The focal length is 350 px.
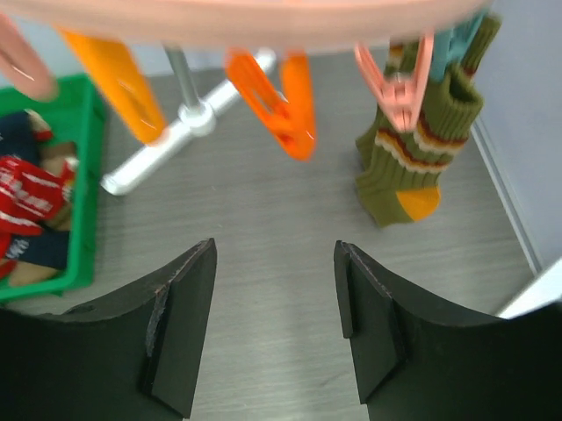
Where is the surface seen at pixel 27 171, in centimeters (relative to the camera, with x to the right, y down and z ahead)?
(-32.8, -5.0, 43.8)

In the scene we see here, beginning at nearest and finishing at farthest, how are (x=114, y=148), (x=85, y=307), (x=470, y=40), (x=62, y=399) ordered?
1. (x=62, y=399)
2. (x=85, y=307)
3. (x=470, y=40)
4. (x=114, y=148)

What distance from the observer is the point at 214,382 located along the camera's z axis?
0.42 meters

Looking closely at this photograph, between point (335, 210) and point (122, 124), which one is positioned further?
point (122, 124)

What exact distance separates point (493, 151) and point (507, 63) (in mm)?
136

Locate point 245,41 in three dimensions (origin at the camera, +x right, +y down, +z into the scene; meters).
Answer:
(-0.011, -0.049, 0.099)

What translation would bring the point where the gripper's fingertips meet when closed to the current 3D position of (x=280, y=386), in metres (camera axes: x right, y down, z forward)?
(0.001, 0.194, 0.261)

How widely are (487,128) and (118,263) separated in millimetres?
636

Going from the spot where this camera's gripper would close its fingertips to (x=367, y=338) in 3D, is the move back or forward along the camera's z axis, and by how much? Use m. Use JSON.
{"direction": "back", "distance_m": 0.046}

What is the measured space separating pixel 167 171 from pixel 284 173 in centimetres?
19.0

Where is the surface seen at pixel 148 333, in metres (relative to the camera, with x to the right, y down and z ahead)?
(-0.030, 0.028, 0.077)

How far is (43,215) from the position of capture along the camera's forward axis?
0.47m

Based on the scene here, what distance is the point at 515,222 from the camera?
486 mm

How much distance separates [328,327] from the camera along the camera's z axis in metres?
0.44

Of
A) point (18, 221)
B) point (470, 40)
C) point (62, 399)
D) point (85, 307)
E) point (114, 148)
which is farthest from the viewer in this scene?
point (114, 148)

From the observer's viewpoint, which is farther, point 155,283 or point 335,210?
point 335,210

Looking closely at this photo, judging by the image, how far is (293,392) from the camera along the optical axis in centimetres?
40.7

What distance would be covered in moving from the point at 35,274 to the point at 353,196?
1.494ft

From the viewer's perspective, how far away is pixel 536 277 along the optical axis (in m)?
0.44

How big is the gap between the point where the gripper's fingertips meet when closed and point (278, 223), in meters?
0.35

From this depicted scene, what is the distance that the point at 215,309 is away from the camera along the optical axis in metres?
0.46

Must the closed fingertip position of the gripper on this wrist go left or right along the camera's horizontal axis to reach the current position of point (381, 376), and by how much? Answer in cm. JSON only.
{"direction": "right", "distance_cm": 2.8}

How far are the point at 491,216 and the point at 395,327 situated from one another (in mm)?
495

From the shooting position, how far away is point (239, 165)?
1.808 ft

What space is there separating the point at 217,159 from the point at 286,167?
11.4 cm

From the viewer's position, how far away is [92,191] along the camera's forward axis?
1.678 feet

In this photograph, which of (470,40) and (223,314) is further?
(223,314)
